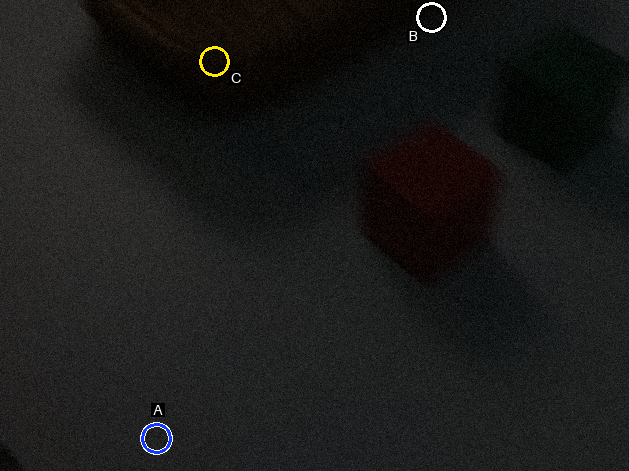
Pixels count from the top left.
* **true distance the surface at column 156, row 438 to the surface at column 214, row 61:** 199 millimeters
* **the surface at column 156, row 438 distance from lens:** 439 millimeters
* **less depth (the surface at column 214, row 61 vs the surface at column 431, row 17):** The surface at column 214, row 61
